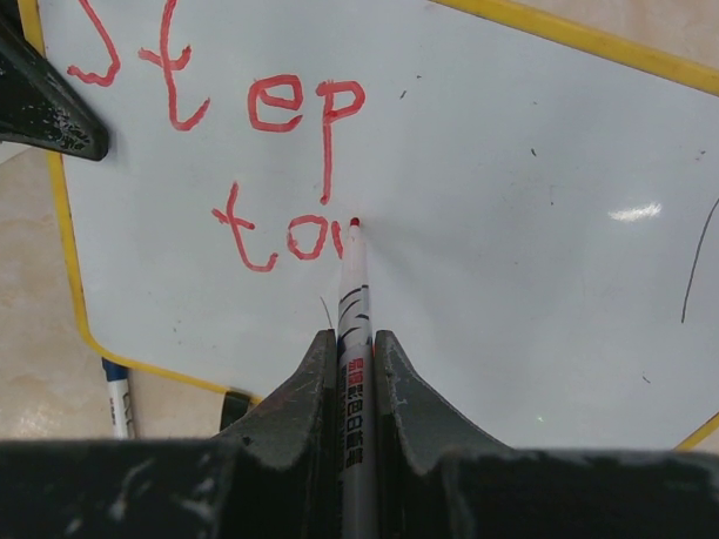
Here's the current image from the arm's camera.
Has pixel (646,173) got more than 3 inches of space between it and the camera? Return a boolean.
true

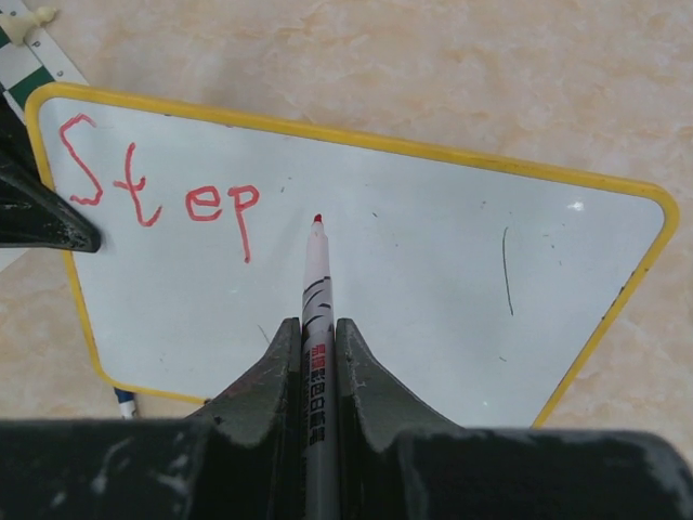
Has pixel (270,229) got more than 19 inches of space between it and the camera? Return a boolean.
false

